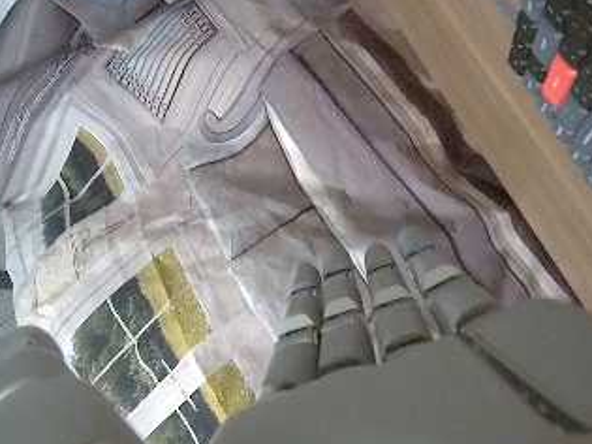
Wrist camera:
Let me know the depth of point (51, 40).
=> 37.1 inches.
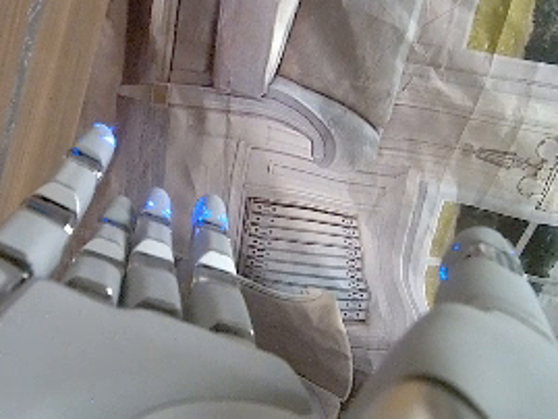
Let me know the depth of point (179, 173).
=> 22.1 inches.
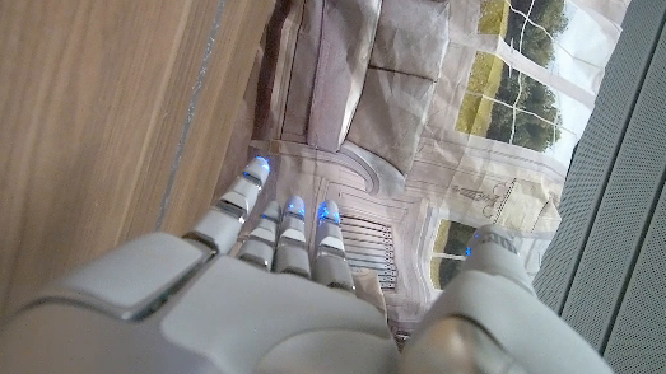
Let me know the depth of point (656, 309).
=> 41.8 inches.
